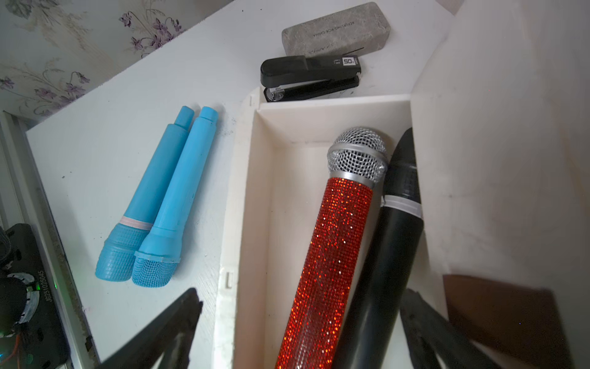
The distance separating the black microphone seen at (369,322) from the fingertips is 8 cm.
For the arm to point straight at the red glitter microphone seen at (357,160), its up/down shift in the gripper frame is 3 cm up.
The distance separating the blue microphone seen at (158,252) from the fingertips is 22 cm.
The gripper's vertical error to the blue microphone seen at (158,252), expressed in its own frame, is 9 cm down.
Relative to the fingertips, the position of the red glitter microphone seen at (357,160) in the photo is higher.
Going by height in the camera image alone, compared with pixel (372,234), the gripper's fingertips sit lower.
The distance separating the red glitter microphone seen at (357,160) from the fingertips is 11 cm.
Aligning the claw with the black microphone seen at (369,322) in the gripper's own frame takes 5 cm right and 6 cm down.
